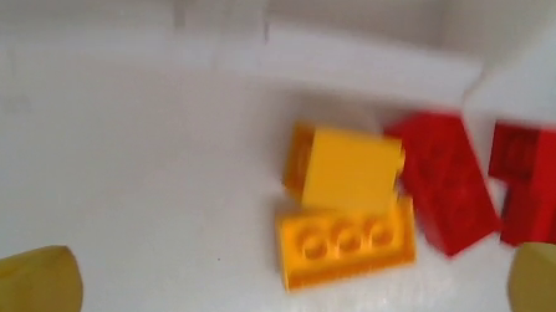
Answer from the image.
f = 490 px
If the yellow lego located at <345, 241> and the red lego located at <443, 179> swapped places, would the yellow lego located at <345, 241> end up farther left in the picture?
no
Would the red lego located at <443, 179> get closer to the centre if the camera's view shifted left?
no
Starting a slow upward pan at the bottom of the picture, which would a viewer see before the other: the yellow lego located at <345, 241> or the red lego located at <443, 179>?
the yellow lego
